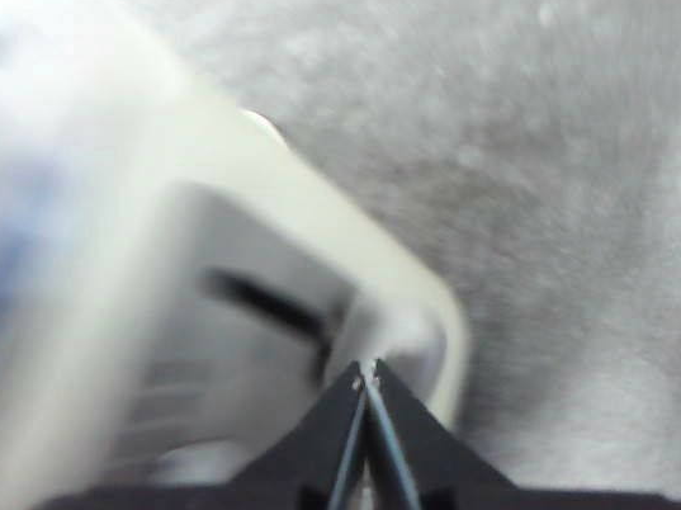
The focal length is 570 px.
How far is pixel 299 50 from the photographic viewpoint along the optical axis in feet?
1.38

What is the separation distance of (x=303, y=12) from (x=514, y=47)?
199 mm

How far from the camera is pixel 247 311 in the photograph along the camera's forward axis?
0.13 m

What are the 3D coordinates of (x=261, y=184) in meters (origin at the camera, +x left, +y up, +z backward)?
(0.019, 0.017, -0.138)

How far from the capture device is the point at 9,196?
0.335 ft

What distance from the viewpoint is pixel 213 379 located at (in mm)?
128

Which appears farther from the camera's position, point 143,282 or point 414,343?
point 414,343

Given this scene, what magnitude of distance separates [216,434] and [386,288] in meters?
0.07

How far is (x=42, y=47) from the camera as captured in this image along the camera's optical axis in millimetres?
115

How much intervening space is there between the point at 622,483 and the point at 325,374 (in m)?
0.11

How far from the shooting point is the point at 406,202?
0.972 ft

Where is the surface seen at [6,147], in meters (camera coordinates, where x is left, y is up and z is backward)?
(0.060, 0.019, -0.107)

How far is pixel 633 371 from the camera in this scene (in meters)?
0.20

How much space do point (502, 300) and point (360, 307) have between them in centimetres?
10.0

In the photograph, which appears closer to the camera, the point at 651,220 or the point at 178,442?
the point at 178,442

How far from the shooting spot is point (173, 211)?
0.382ft

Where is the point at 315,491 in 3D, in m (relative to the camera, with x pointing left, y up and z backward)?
(0.003, -0.029, -0.070)

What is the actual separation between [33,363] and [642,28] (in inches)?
10.71

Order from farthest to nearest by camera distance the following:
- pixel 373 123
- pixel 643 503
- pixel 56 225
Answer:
pixel 373 123 > pixel 56 225 > pixel 643 503

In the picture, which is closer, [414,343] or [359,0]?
[414,343]

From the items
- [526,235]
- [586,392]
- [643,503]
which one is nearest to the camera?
[643,503]

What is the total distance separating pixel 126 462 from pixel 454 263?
0.18m

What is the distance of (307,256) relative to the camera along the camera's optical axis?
14.5 cm
